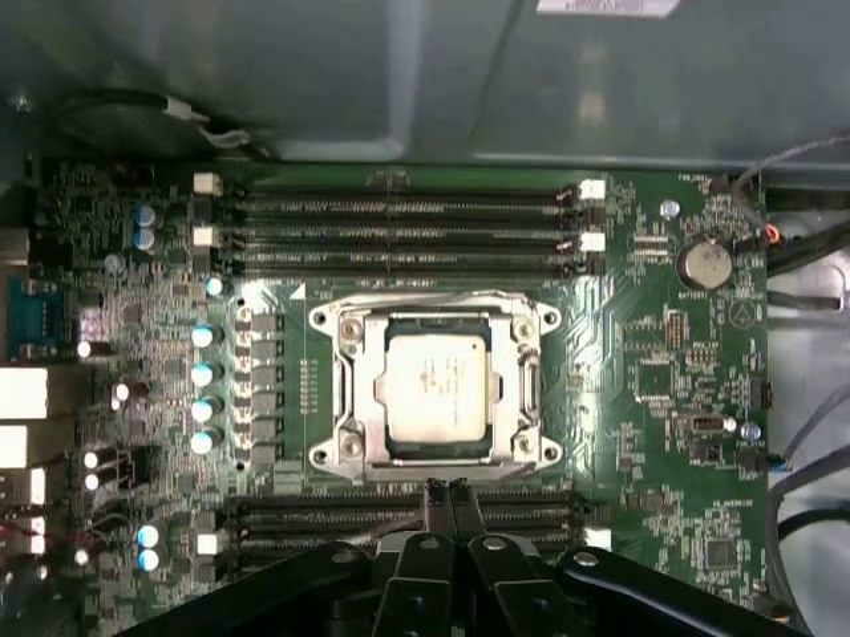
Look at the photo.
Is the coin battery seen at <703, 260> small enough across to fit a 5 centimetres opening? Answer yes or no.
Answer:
yes
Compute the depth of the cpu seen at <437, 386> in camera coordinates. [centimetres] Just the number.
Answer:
21.1
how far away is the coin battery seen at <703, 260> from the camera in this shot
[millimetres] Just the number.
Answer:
220
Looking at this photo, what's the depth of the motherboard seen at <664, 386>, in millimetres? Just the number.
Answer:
224
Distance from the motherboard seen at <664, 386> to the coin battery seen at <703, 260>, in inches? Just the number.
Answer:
2.2
